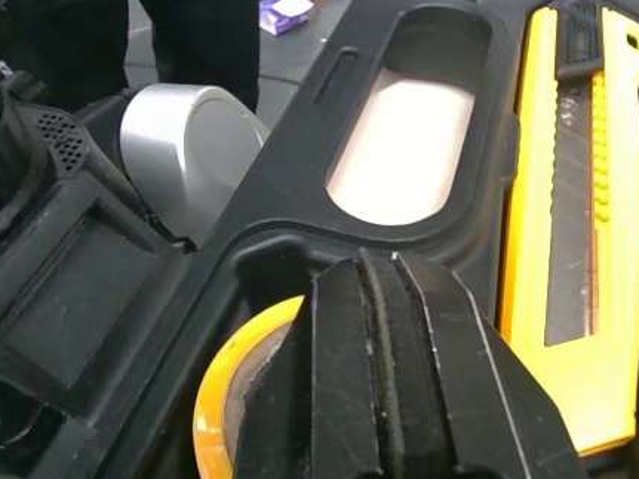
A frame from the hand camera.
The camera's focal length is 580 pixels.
Give the 3D distance separating the surface at (x=479, y=214) and the surface at (x=261, y=218). Reply in plain English.

Looks like 4.3 cm.

is the surface at (x=479, y=214) nearer to camera compared to the surface at (x=525, y=11)
(yes/no)

yes

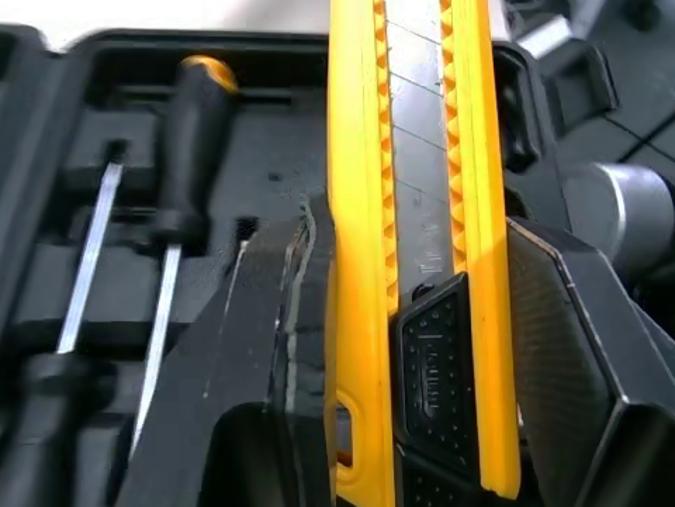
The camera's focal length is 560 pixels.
Give the 3D distance separating the surface at (x=509, y=130) and the surface at (x=537, y=292). Reply in plain English.

Looks like 15.4 cm.

is the surface at (x=509, y=130) nearer to camera compared to the surface at (x=537, y=292)
(yes/no)

no

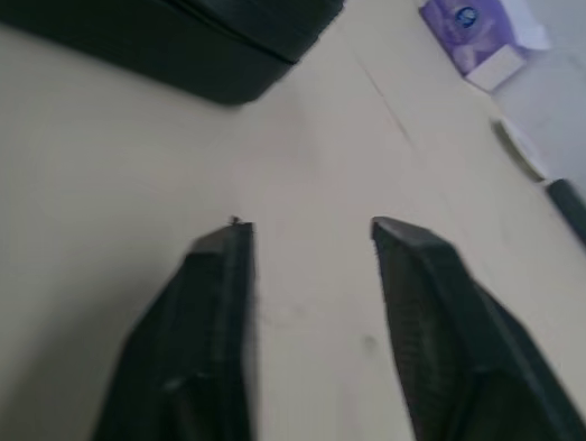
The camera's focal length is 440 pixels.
Give the 3D distance separating the surface at (x=73, y=315) and the surface at (x=105, y=6). Reply in plain English.

Looks like 8.5 cm.

is the surface at (x=522, y=79) nearer to camera compared to the surface at (x=105, y=6)
(yes/no)

no

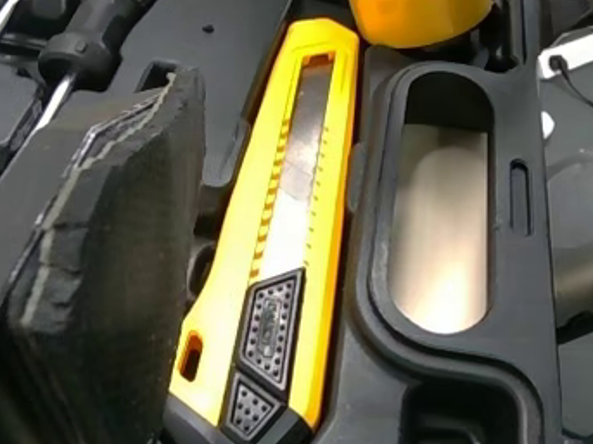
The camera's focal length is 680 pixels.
Give the 3D distance separating the surface at (x=296, y=351) and the surface at (x=235, y=327). Reply in plain English.

Looks like 1.4 cm.

is the surface at (x=324, y=54) nearer to camera compared to the surface at (x=296, y=351)
(yes/no)

no

